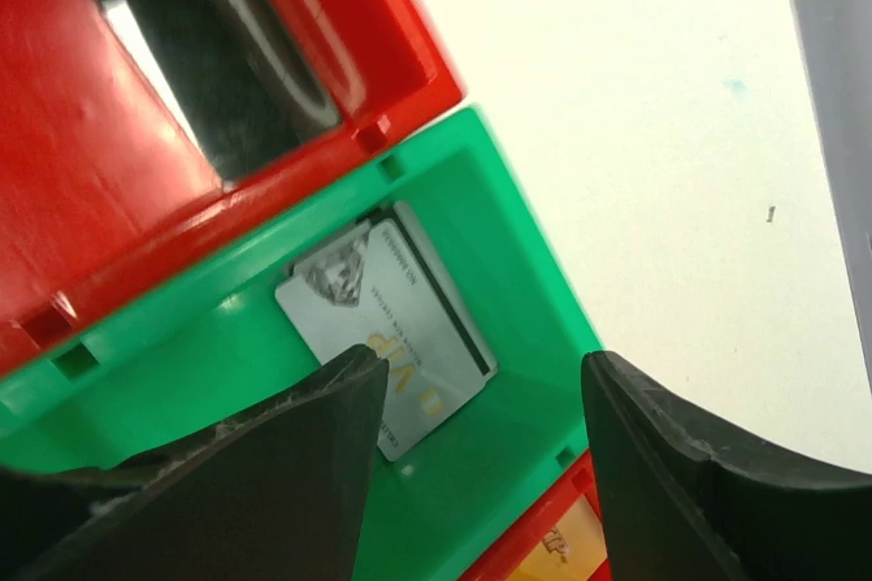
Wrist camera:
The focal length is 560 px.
- Would the green bin @ (199, 350) have to move rightward in the picture to reach its centre?
- yes
- From the camera's perspective, should a hand pushing the thin credit card @ (368, 293) sideways away from the gripper start on its right or left side?
- right
